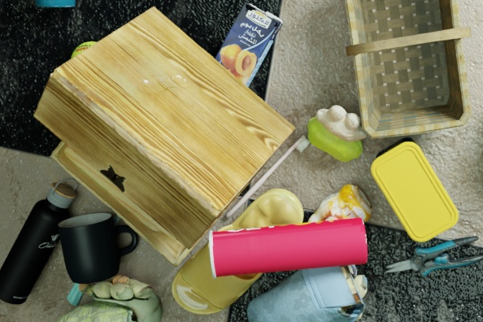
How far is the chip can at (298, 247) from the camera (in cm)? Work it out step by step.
Opposite edges: (209, 255), (366, 240)
Physical size across the line of sight ≈ 22.6 cm
Apparent size = √((366 − 209)² + (255 − 240)²) = 158 px
Focal length ≈ 750 px
Depth = focal length × physical size ÷ apparent size = 750 × 22.6 ÷ 158 = 107.3 cm
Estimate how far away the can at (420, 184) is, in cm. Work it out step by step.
Opposite edges: (388, 148), (439, 234)
Physical size across the line of sight ≈ 14.4 cm
Apparent size = √((439 − 388)² + (234 − 148)²) = 100 px
Depth = focal length × physical size ÷ apparent size = 750 × 14.4 ÷ 100 = 108.0 cm
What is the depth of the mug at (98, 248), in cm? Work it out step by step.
Opposite edges: (59, 239), (139, 239)
Physical size across the line of sight ≈ 12.8 cm
Apparent size = 139 − 59 = 80 px
Depth = focal length × physical size ÷ apparent size = 750 × 12.8 ÷ 80 = 120.0 cm
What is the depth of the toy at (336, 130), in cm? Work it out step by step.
Opposite edges: (309, 120), (362, 151)
Physical size across the line of sight ≈ 9.1 cm
Apparent size = √((362 − 309)² + (151 − 120)²) = 61 px
Depth = focal length × physical size ÷ apparent size = 750 × 9.1 ÷ 61 = 111.9 cm
